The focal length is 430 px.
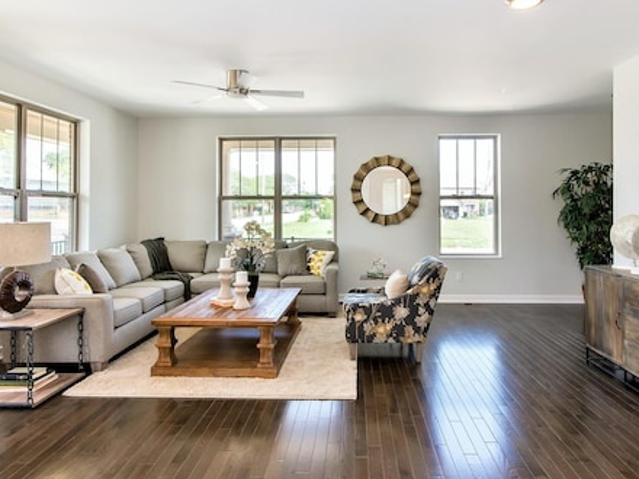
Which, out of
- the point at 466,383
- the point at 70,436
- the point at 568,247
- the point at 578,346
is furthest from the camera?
the point at 568,247

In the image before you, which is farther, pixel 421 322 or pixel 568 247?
pixel 568 247

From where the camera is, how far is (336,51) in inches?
143

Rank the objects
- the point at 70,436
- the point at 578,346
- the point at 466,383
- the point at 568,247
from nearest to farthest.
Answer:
the point at 70,436, the point at 466,383, the point at 578,346, the point at 568,247

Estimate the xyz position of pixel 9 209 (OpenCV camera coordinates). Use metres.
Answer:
(-3.04, -0.29, 4.35)

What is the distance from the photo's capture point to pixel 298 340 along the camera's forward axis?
443 centimetres

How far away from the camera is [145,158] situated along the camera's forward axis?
6514 mm

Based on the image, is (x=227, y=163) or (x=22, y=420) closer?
(x=22, y=420)

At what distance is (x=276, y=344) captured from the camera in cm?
424

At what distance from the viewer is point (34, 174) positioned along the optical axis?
4.64 meters

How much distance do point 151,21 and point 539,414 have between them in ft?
12.4

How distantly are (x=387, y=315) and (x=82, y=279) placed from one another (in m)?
2.72

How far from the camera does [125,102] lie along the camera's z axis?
5.50 meters

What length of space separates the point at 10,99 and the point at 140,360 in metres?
2.83

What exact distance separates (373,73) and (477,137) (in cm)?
273

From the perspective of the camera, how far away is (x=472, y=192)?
6331mm

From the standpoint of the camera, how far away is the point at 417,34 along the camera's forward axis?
3.26 meters

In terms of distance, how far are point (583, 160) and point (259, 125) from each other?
15.3ft

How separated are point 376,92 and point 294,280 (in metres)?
2.46

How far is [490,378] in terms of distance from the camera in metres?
3.41

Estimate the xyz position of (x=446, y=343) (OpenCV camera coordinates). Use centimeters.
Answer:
(128, 104, 434)

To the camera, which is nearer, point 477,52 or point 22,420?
point 22,420

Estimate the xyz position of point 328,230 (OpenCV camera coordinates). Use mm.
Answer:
(148, -141, 6411)
